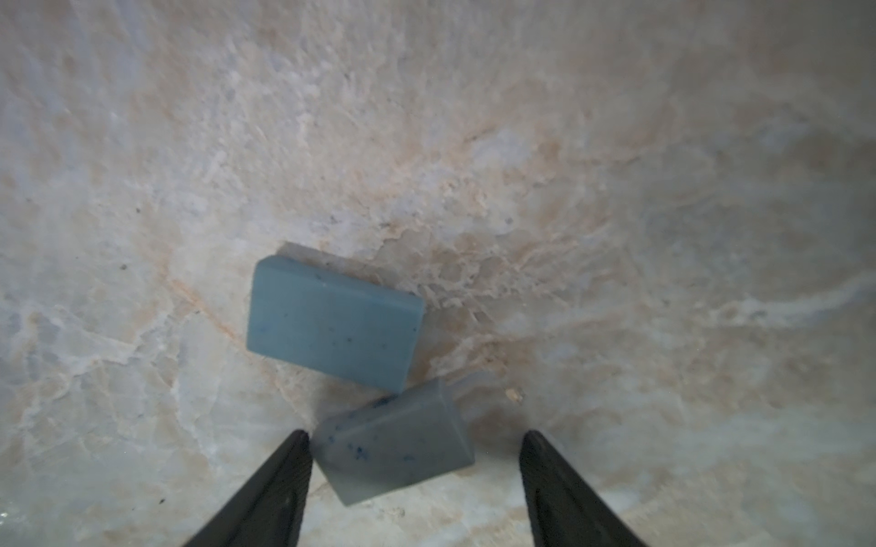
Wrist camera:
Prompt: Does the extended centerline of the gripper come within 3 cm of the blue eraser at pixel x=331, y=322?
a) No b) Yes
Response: a

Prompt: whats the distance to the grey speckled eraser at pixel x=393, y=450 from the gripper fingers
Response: 0.9 cm.

